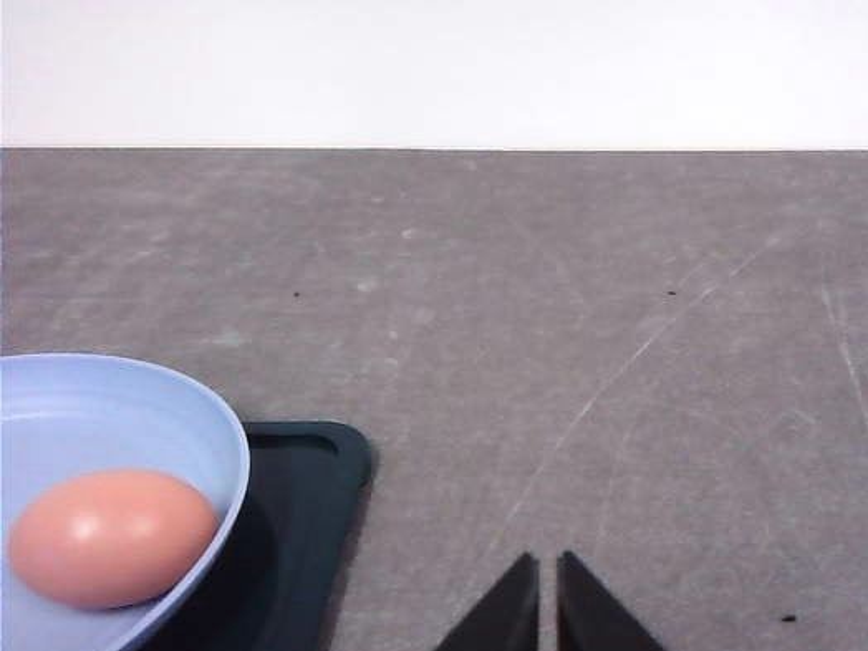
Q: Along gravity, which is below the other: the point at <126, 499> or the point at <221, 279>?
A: the point at <221, 279>
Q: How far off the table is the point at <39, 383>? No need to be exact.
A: 25 mm
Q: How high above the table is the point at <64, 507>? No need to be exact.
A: 44 mm
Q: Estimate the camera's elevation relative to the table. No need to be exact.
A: 210 mm
